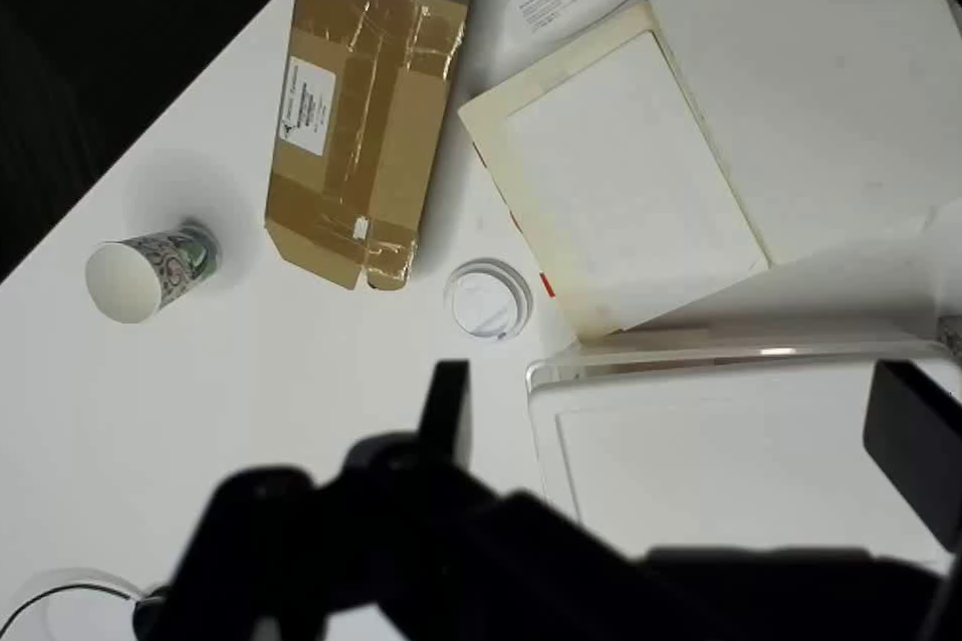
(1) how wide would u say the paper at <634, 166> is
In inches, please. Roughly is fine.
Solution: 6 inches
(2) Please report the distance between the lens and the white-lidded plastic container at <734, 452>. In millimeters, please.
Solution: 590 millimeters
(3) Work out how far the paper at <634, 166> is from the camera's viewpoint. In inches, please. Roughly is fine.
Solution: 24 inches
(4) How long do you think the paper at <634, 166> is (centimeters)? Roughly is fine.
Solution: 21 centimeters
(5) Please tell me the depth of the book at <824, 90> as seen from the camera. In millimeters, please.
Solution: 553 millimeters
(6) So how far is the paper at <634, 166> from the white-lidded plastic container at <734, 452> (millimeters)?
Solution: 246 millimeters
